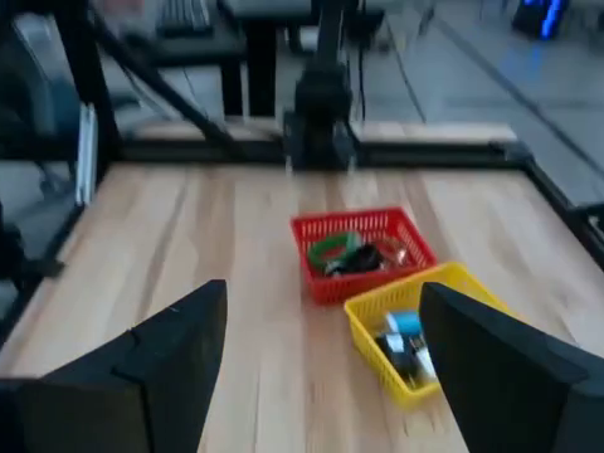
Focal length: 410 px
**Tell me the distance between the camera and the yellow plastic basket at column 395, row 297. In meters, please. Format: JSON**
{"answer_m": 0.447}

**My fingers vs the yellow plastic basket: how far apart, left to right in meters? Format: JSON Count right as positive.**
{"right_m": 0.109}

